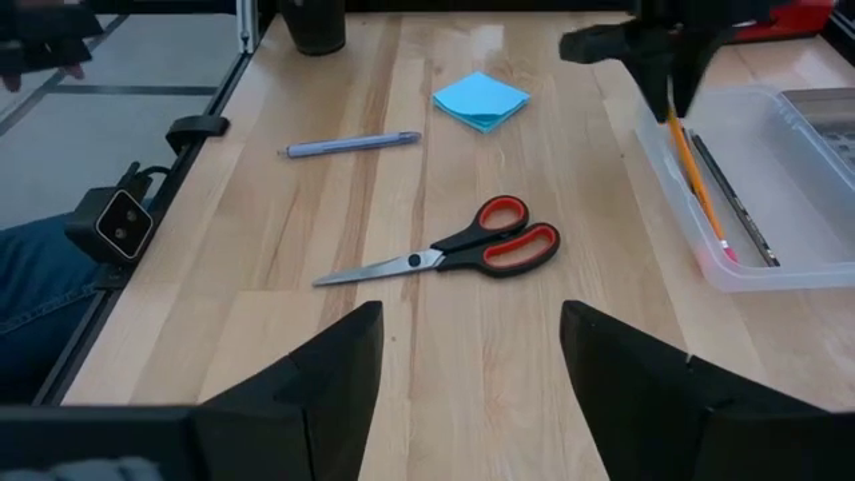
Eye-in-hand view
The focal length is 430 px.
1. Which side should I shove the orange pencil located at (702,187) from, right or left, so it slides out of the frame across the closer side edge?
Left.
2. Which side of the image is free of the orange pencil located at (702,187), right or left?
Left.
3. To bring the dark pencil located at (735,201) within the gripper's grasp, should the gripper travel toward the camera image's left side?
No.
